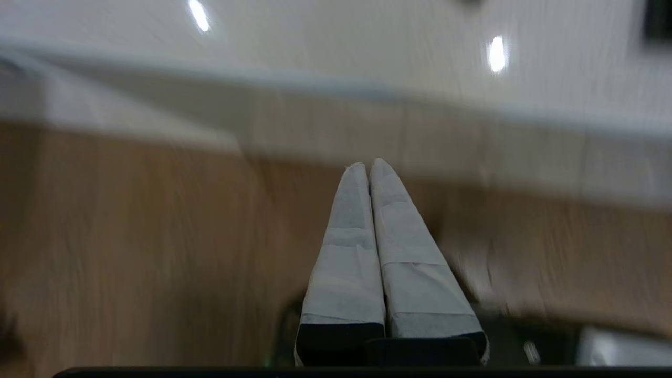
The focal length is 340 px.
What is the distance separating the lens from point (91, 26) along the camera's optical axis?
285 millimetres

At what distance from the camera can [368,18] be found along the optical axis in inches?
11.10

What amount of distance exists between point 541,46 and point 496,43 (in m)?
0.038

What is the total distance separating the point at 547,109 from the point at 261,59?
0.798 ft

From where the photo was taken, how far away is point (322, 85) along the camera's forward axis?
11.23 inches

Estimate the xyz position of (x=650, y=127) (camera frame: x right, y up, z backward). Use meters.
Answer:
(0.271, 0.056, -0.291)

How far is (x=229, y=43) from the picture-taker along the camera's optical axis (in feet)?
0.930

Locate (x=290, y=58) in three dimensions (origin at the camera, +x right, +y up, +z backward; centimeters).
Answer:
(-3.7, 11.1, -28.3)

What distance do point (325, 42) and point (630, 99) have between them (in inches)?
10.26

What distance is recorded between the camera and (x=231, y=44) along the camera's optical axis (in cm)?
28.3

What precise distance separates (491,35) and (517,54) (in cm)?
2.7

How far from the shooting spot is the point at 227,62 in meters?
0.284

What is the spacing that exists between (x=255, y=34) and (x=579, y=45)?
0.885 feet

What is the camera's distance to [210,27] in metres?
0.283

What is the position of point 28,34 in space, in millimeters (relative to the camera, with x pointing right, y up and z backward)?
(-257, 132, -286)

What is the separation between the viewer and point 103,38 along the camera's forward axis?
28.5 centimetres

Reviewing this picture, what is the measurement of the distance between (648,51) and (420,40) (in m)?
0.190

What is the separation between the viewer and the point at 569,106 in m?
0.284
